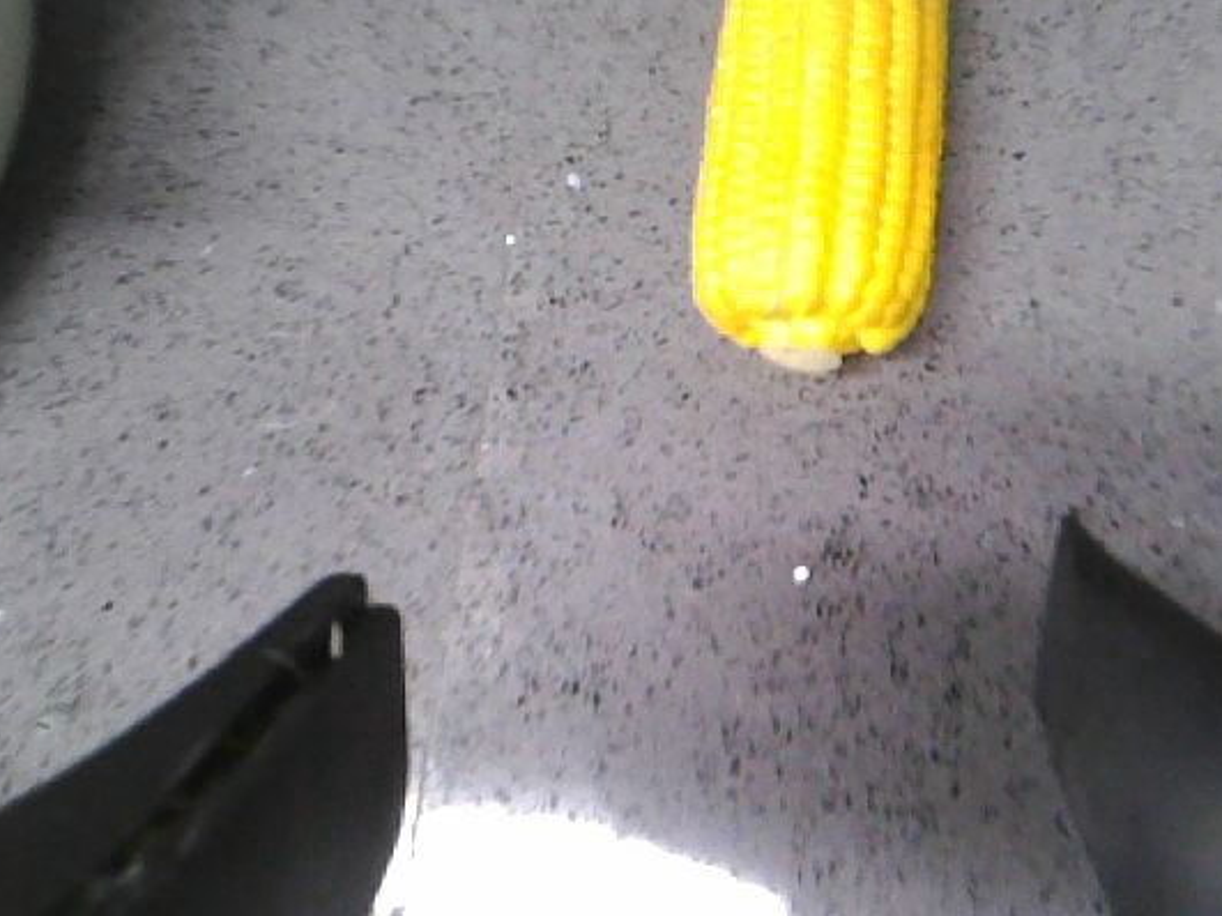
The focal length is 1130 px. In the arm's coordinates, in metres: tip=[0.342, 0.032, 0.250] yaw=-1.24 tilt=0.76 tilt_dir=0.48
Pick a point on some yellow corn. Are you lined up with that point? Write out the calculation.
Yellow corn: pixel (820, 178)
Spot straight below the gripper: (809, 724)
Error right in the image ≈ 0.012 m
Error up in the image ≈ 0.099 m
Image right, in the arm's axes = (cos(yaw), sin(yaw)) = (cos(-1.24), sin(-1.24)) = (0.325, -0.946)
Image up, in the arm's axes = (-sin(yaw), cos(yaw)) = (0.946, 0.325)
Move = error right × image right + error up × image up = 0.012 × (0.325, -0.946) + 0.099 × (0.946, 0.325) = (0.098, 0.021) m
Target = tip + move = (0.342, 0.032) + (0.098, 0.021) = (0.440, 0.053) m
Length of the move = √(0.098² + 0.021²) = 0.100 m
Lined up (within 0.02 m)? 0.100 ≥ 0.02, so no
